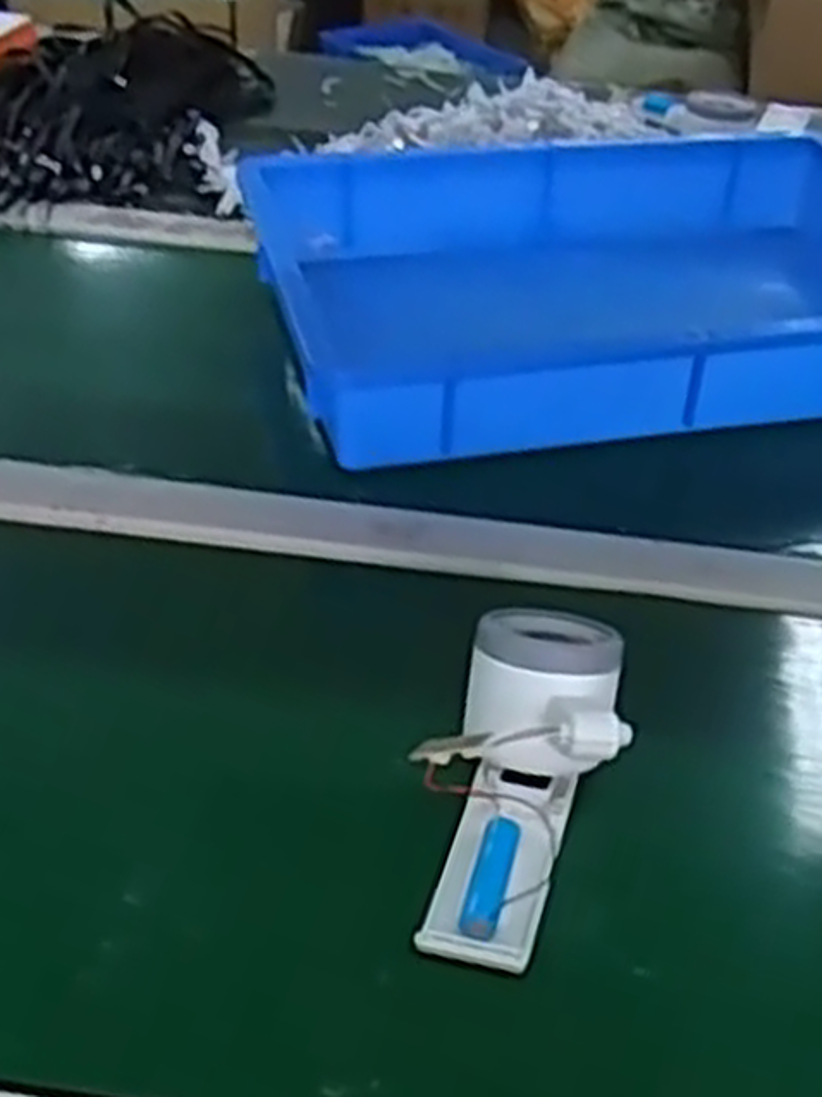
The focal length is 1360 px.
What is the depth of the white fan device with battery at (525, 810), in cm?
51.7
